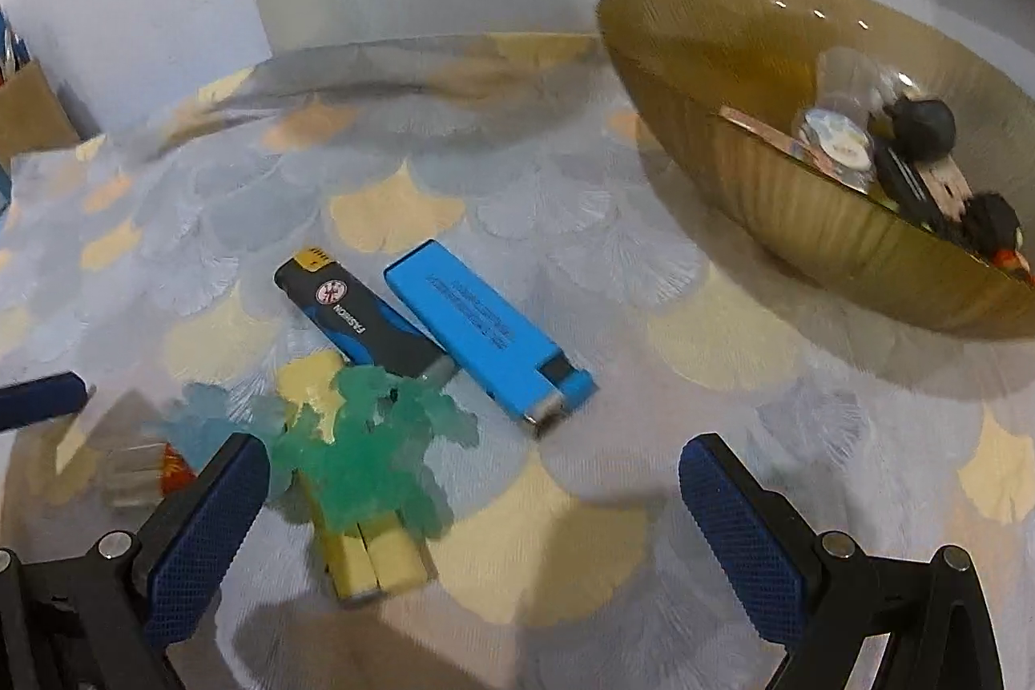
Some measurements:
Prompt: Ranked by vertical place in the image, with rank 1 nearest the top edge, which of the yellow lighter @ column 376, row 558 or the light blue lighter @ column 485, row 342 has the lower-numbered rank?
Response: the light blue lighter

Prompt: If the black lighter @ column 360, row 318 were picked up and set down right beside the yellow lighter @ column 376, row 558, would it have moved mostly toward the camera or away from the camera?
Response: toward the camera

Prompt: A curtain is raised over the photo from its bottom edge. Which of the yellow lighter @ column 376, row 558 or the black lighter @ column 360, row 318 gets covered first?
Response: the yellow lighter

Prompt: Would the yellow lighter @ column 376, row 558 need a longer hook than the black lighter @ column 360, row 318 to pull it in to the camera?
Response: no

